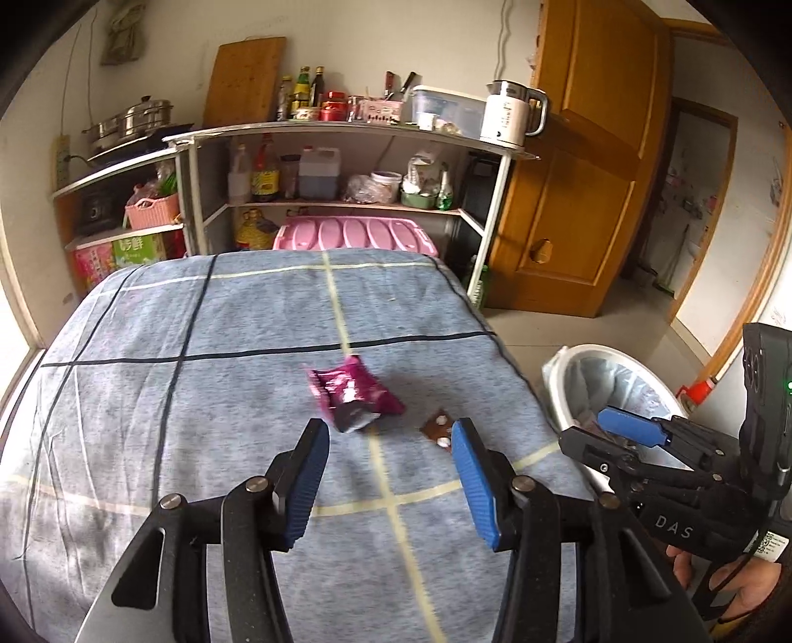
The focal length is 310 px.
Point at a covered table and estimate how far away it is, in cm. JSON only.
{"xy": [149, 421], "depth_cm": 18.8}
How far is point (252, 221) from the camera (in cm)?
112.9
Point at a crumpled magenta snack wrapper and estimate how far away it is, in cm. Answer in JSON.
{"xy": [353, 396], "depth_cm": 20.6}
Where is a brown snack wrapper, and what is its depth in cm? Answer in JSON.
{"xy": [438, 429], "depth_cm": 22.7}
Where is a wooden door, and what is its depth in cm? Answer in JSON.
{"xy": [584, 163], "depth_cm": 90.3}
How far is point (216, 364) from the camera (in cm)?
24.9
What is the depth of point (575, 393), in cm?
36.7
